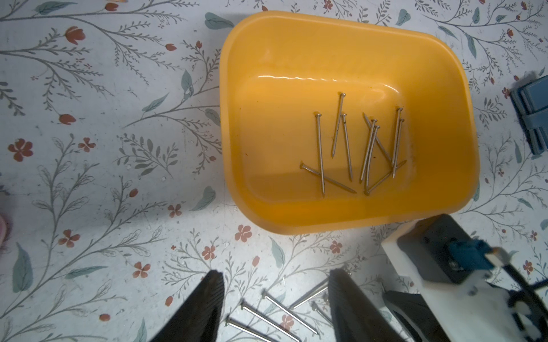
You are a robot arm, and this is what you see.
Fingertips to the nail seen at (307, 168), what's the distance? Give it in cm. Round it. 13
